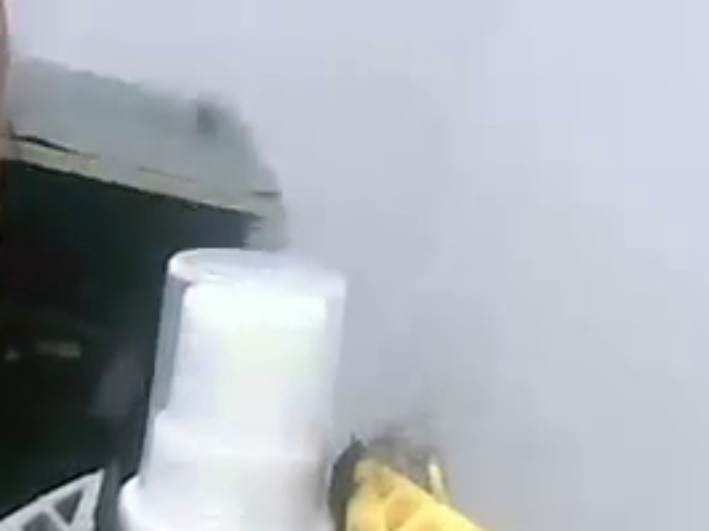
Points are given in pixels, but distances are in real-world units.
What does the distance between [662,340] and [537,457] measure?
0.774ft

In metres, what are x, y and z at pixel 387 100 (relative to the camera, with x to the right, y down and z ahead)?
(0.055, -0.278, 2.054)

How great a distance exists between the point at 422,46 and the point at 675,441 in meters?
0.93

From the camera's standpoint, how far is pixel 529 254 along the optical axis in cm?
155.3

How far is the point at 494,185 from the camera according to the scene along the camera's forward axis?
5.455 ft

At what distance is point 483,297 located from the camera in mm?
1626

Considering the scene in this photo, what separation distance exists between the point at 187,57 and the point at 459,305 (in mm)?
758

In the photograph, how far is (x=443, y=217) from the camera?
5.834 ft

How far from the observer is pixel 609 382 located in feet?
4.43

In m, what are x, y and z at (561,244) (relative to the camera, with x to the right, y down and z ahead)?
(0.249, -0.026, 1.497)

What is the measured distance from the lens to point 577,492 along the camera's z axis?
4.462 ft

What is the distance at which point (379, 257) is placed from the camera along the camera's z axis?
194.8cm

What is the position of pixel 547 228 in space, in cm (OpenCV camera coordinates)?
(23.8, -4.6, 152.7)

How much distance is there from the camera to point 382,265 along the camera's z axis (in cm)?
193.0

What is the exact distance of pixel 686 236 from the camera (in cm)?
129.0
